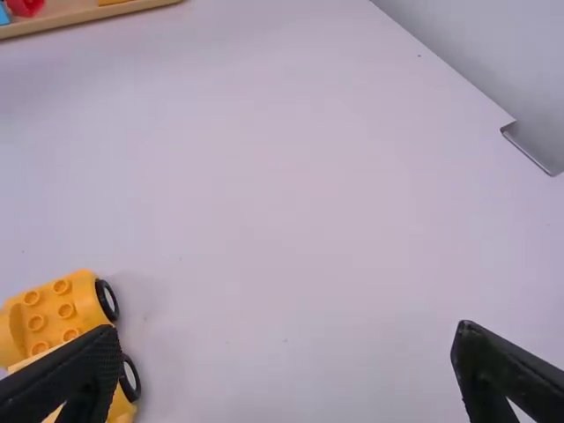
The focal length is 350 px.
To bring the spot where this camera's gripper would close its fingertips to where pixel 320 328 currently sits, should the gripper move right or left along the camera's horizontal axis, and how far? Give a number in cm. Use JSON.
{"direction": "right", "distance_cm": 2.3}

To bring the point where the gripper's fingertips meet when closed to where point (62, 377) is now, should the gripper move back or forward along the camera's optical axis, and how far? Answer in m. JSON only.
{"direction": "back", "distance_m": 0.024}

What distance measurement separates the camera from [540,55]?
0.32m

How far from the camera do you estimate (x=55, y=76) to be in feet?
1.09

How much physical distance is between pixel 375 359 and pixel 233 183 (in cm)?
16.4

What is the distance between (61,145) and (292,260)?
218 millimetres

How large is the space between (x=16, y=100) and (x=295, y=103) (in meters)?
0.26

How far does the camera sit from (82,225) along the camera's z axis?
251 millimetres

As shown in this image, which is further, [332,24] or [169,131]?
[332,24]

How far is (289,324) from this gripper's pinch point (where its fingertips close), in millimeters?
134

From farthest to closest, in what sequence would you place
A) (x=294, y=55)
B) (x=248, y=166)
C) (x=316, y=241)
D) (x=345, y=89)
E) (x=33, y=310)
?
(x=294, y=55) > (x=345, y=89) > (x=248, y=166) > (x=316, y=241) > (x=33, y=310)

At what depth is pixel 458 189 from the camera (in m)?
0.29

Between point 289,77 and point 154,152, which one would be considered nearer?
point 154,152

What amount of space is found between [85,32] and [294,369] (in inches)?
15.79

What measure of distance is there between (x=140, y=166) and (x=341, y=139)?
17.4 cm

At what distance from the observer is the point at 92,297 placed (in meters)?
0.20

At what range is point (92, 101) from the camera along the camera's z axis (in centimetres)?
31.7

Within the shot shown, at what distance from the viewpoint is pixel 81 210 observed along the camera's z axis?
258 millimetres

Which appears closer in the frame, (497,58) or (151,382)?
(151,382)

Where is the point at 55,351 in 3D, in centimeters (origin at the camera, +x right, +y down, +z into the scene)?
(-5.0, 3.0, 7.5)

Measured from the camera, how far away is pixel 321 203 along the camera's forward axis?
0.28m

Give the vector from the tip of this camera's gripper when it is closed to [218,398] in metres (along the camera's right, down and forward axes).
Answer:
(-0.038, 0.071, 0.104)

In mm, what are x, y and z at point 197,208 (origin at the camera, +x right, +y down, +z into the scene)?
(-65, -6, 265)

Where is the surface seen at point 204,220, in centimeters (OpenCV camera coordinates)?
(-5.9, 0.4, 26.0)

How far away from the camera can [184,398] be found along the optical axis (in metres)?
0.20

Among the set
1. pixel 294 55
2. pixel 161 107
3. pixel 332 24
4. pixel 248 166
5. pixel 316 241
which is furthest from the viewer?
pixel 332 24

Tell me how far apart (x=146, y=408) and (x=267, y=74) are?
0.31m
